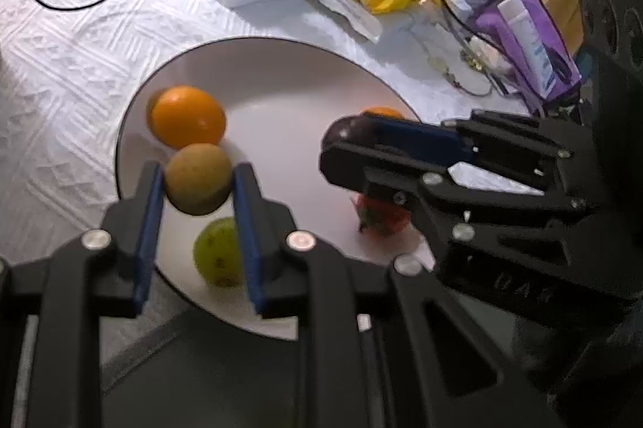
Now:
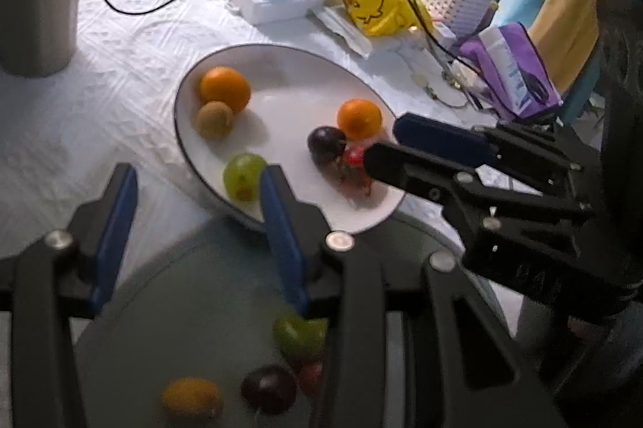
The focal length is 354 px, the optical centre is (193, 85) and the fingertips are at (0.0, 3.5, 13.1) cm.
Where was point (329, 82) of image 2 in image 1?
[329, 80]
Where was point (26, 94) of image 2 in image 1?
out of view
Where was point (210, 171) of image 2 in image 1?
[171, 254]
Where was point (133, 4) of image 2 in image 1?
out of view
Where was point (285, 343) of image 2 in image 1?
out of view
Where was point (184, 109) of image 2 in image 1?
[131, 150]
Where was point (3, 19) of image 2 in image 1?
out of view
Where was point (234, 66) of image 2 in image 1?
[201, 77]
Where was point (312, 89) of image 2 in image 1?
[308, 91]
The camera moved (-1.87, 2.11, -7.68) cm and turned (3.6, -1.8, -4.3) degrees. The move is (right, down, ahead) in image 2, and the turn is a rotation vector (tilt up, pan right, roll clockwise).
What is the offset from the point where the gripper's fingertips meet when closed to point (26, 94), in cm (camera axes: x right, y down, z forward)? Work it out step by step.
In image 1: out of view, so can't triangulate
Depth by eye ~ 24.7 cm
Right of the camera ~ -12.7 cm
Down from the camera ~ 0.7 cm
From the fingertips = (right, down, depth) - fingertips = (-12.7, 0.7, 24.7) - (0.0, 3.5, 13.1) = (-12.7, -2.8, 11.6) cm
Between the fingers? no
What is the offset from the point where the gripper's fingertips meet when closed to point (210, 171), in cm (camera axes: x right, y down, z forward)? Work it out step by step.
In image 1: (171, 254)
Lens distortion: noticeable, but triangulation still works here
Without the rotation = (171, 254) rotated by (-3.6, 1.8, 4.3) degrees = (168, 280)
Disparity in y = 280 - 171 = 109 px
Pixels from centre = 280 - 85 = 195 px
Depth = (focal length * move down - pixels from centre * move ahead) / disparity = (354 * 2.11 - 195 * (-7.68)) / 109 = (746.94 - (-1497.6)) / 109 = 2244.54 / 109 = 20.6 cm
Right of the camera = (x - centre x) * depth / focal length = (210 - 193) * 20.6 / 354 = 1.0 cm
Down from the camera = (y - centre y) * depth / focal length = (171 - 85) * 20.6 / 354 = 5.0 cm
From the fingertips = (right, down, depth) - fingertips = (1.0, 5.0, 20.6) - (0.0, 3.5, 13.1) = (1.0, 1.5, 7.5) cm
Between the fingers? no
